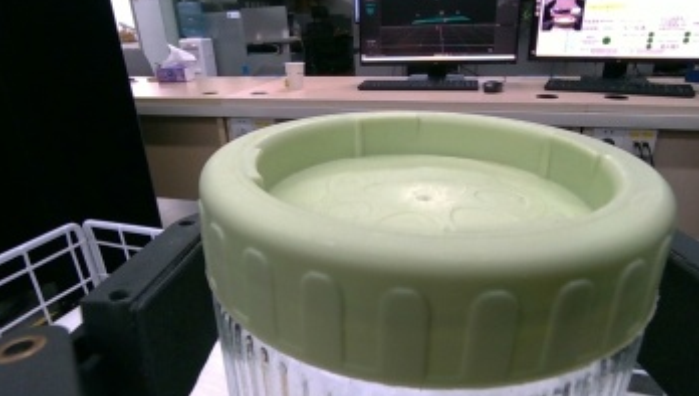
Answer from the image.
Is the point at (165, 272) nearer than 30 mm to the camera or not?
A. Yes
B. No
B
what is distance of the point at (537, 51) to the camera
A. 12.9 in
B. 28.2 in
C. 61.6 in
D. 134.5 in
C
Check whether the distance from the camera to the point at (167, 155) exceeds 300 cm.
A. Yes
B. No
B
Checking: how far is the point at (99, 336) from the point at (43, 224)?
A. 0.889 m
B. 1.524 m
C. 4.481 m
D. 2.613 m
B
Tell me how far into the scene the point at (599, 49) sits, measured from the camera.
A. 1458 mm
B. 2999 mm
A
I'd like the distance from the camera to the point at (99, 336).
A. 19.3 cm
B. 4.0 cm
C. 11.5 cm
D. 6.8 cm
D
